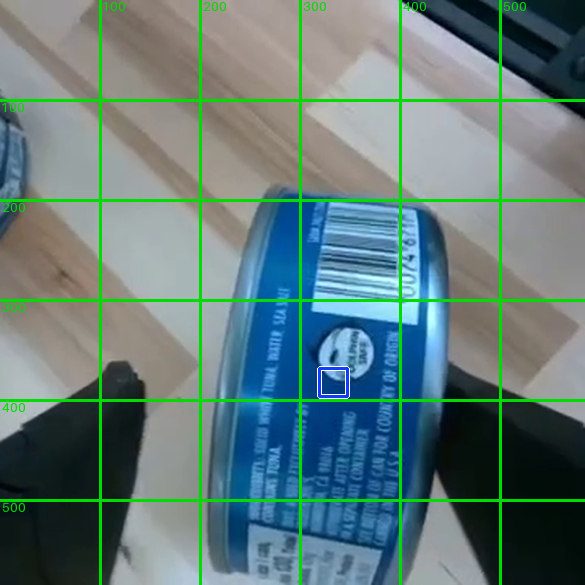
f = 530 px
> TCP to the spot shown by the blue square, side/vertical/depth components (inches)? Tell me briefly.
Should be 0 inches right, 1 inch up and 1 inch back.
